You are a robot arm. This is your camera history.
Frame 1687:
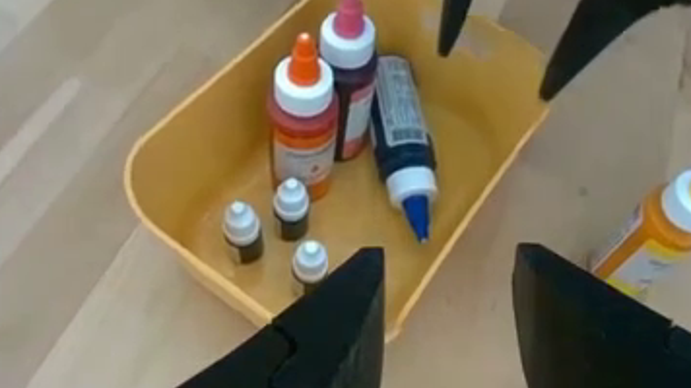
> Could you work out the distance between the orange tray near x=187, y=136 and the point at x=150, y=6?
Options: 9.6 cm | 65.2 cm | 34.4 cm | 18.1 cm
18.1 cm
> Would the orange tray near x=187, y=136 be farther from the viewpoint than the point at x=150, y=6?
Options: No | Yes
No
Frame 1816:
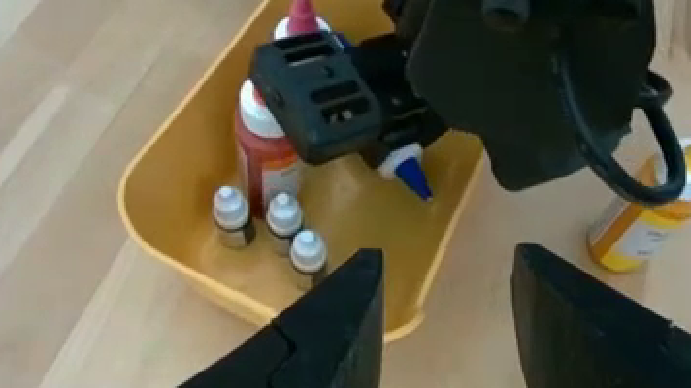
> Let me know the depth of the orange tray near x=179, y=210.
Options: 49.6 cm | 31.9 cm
31.9 cm
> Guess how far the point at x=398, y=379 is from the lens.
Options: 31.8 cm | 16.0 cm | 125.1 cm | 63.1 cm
31.8 cm
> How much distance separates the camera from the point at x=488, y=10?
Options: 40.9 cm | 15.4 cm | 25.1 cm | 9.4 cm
15.4 cm
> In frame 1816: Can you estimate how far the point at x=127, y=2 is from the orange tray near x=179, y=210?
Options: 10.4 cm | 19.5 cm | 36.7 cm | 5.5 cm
19.5 cm
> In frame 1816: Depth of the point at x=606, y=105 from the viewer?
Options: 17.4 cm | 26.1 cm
17.4 cm
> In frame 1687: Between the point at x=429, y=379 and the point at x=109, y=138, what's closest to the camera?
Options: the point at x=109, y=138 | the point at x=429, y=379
the point at x=429, y=379
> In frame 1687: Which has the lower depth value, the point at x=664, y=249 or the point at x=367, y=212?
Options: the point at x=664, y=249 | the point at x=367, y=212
the point at x=664, y=249
